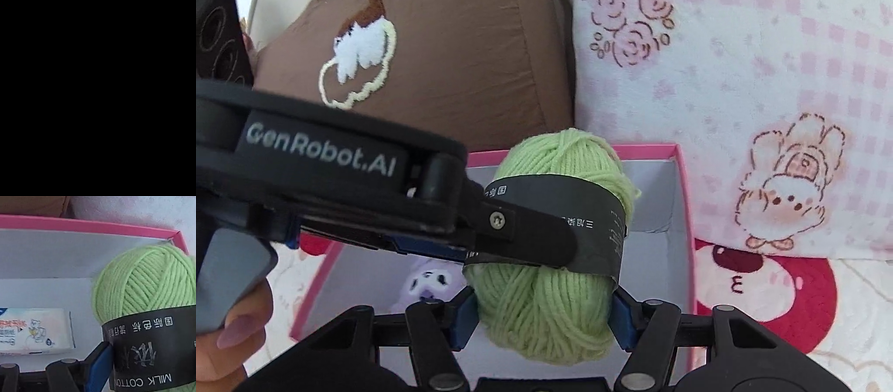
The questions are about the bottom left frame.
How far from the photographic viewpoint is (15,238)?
0.219m

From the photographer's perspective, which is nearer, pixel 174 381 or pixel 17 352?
pixel 174 381

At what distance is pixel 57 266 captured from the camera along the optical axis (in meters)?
0.283

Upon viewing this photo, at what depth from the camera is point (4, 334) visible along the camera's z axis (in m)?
0.246

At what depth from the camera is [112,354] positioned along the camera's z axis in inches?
5.45

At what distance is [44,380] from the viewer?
99 millimetres

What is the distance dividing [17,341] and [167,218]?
0.183 m

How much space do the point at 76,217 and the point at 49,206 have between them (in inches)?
2.22

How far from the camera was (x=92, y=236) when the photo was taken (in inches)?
9.51

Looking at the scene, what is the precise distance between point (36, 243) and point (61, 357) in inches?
4.59

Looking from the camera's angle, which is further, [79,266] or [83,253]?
[79,266]

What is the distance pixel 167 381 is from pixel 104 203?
0.179 meters

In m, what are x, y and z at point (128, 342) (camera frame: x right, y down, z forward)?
(0.015, 0.024, 0.134)

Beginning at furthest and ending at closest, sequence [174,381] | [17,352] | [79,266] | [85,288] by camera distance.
[85,288] → [79,266] → [17,352] → [174,381]

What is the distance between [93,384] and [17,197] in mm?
155

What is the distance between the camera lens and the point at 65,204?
240mm

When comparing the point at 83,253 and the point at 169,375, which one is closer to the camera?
the point at 169,375

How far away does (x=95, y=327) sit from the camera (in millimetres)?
305

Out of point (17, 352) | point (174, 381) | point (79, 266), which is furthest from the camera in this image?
point (79, 266)

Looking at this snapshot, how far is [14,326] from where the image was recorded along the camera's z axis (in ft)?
0.827

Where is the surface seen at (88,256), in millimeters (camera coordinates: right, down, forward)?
(-10, -37, 275)

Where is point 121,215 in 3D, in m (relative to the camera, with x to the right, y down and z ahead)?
(0.021, -0.073, 0.252)

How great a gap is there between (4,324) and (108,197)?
15.1 centimetres
